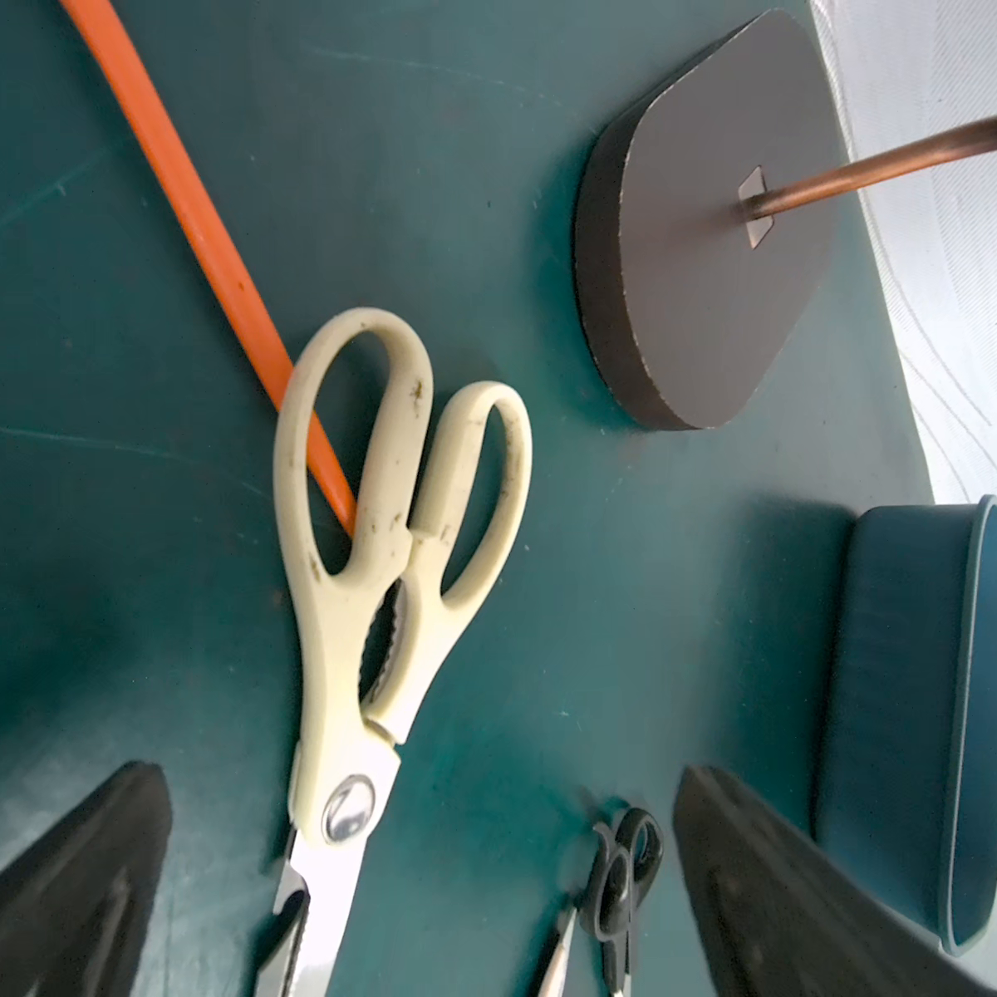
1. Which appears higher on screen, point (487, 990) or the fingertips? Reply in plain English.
The fingertips are higher in the image.
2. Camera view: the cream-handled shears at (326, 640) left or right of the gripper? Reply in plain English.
Horizontally, the cream-handled shears at (326, 640) is offset from the gripper to the left.
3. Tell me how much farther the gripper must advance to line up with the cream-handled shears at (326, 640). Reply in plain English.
The along-axis distance from the fingertips to the cream-handled shears at (326, 640) works out to 3.5 centimetres.
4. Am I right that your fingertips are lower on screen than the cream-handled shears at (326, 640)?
Yes.
